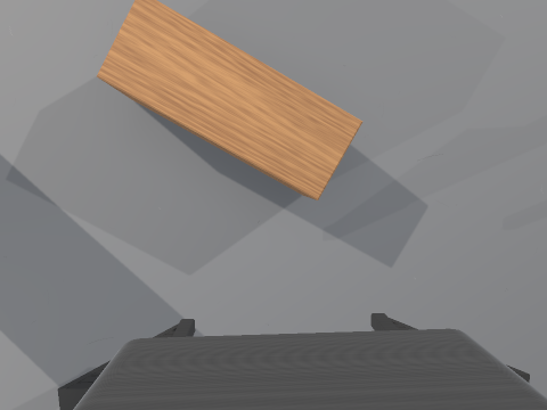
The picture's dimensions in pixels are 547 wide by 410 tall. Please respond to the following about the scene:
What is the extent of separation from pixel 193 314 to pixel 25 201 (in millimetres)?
124

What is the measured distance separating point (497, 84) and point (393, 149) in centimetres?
7.5

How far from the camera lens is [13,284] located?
18.8cm

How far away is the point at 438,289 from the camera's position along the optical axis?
20.9 cm

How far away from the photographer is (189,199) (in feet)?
0.630

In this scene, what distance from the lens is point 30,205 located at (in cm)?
18.5

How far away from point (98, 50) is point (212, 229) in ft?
0.410

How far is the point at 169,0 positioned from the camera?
7.12 inches

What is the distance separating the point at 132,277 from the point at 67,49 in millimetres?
141

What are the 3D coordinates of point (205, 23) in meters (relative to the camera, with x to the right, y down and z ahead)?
(-0.040, -0.107, 0.184)

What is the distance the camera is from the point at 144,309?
196mm

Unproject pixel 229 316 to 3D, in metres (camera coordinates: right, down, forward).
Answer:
(-0.029, 0.071, 0.200)

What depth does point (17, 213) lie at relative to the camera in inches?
7.27

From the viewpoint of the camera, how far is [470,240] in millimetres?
208
